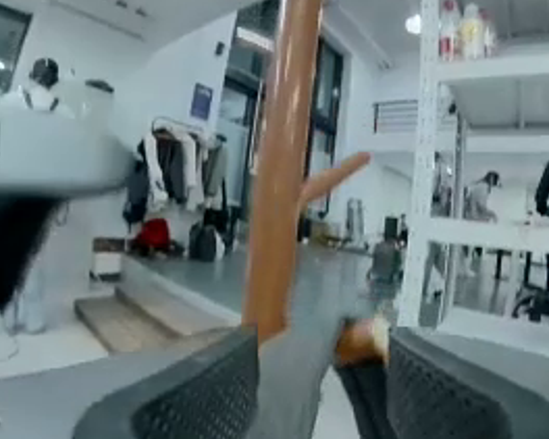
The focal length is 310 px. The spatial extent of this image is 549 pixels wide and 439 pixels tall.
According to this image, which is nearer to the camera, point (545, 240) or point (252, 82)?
point (545, 240)

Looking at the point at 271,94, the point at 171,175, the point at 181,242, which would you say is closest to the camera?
the point at 271,94

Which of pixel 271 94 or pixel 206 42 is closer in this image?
pixel 271 94

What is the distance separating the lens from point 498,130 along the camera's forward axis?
3.436ft

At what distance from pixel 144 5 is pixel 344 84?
15.735 feet

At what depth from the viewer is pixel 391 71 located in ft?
20.994

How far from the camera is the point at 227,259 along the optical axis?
3.989 meters

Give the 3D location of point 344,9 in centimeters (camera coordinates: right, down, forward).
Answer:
(125.6, -395.8, 502.8)

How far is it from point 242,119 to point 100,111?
2.304 m

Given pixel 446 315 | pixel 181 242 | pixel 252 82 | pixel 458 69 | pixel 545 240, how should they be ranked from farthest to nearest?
pixel 252 82 > pixel 181 242 > pixel 446 315 > pixel 458 69 > pixel 545 240

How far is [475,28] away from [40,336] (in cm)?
300.2

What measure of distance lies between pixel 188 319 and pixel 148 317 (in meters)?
0.347

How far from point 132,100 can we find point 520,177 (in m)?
6.913

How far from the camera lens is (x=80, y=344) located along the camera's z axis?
82.32 inches

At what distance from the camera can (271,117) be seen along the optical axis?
0.199 m

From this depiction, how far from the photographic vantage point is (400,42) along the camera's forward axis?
583.2 cm

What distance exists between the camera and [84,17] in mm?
2629

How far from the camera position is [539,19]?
818mm

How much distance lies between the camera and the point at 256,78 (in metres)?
4.551

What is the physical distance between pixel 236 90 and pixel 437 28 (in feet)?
13.627

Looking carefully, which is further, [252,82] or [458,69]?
[252,82]

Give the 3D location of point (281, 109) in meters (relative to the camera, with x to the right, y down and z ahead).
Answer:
(0.004, -0.071, 0.196)

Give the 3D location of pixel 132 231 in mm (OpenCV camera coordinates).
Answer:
(-1624, 166, 3513)
